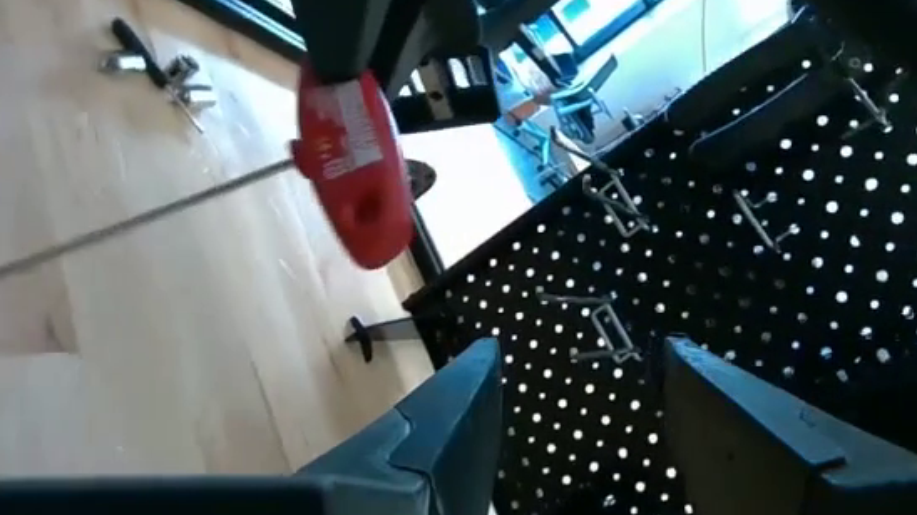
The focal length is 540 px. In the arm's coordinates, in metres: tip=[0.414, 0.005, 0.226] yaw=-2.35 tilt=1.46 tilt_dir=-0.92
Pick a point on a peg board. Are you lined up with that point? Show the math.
Peg board: at (742, 266)
Spot straight below the gripper: below the picture
Error right in the picture ≈ 0.164 m
Error up in the picture ≈ 0.222 m
Picture right, in the arm's axes = (cos(yaw), sin(yaw)) = (cos(-2.35), sin(-2.35)) = (-0.703, -0.711)
Picture up, in the arm's axes = (-sin(yaw), cos(yaw)) = (0.711, -0.703)
Move = error right * picture right + error up * picture up = 0.164 * (-0.703, -0.711) + 0.222 * (0.711, -0.703) = (0.043, -0.273) m
Target = tip + move = (0.414, 0.005) + (0.043, -0.273) = (0.457, -0.268) m
Length of the move = sqrt(0.043^2 + (-0.273)^2) = 0.276 m
Lined up (within 0.02 m)? 0.276 >= 0.02, so no
